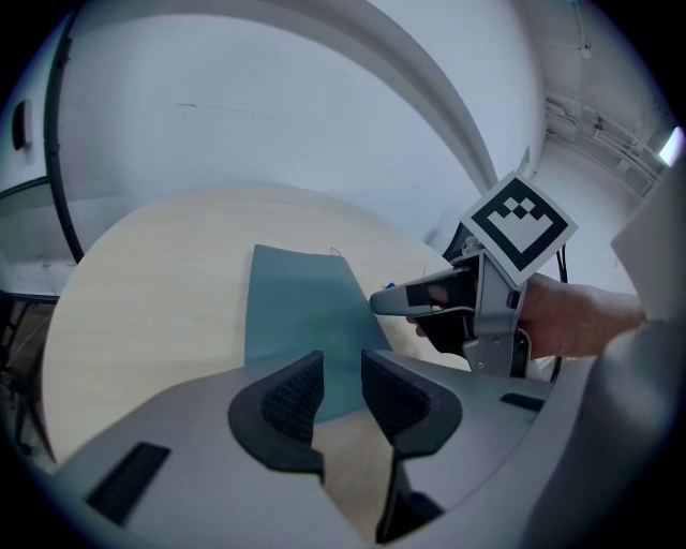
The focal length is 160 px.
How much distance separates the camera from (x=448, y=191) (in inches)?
42.28

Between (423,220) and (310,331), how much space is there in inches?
51.66

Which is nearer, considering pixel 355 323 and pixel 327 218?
pixel 355 323

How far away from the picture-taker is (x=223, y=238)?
0.226m

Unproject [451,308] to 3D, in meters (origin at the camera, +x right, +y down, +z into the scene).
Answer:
(0.088, 0.029, 0.116)

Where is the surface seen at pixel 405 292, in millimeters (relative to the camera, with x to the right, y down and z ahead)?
(57, 18, 142)

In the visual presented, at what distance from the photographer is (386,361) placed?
82mm

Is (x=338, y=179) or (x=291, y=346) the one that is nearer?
(x=291, y=346)

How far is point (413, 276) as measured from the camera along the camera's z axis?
374 mm

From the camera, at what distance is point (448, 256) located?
1150 mm

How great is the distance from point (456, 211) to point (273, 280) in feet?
5.591

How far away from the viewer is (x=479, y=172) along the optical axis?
1068mm

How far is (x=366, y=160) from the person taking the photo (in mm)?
685

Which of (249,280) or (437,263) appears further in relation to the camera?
(437,263)

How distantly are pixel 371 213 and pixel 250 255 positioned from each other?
642 mm

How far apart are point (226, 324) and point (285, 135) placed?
2.207ft

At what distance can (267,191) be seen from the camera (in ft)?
1.558

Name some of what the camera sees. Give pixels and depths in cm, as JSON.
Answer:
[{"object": "notebook", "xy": [306, 312], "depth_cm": 17.9}]
